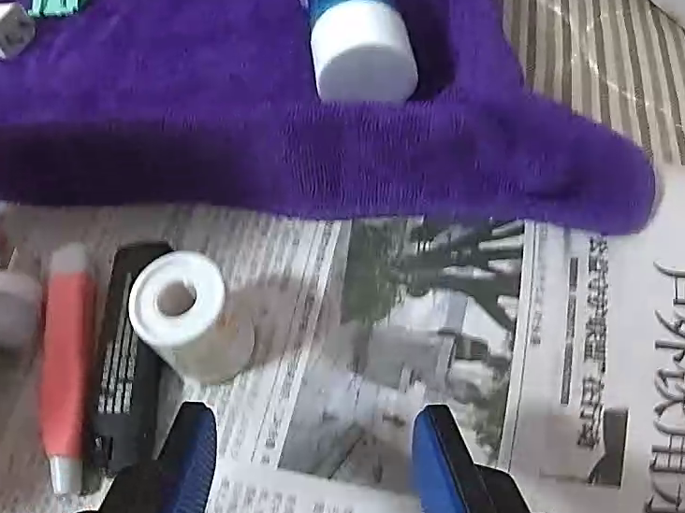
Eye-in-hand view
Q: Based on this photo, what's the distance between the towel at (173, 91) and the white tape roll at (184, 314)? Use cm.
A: 12.4 cm
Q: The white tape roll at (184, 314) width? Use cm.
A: 2.5 cm
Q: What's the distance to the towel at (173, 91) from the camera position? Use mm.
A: 234 mm
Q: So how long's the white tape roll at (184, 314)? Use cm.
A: 4.0 cm
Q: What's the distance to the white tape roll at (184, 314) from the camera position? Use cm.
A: 15.1 cm
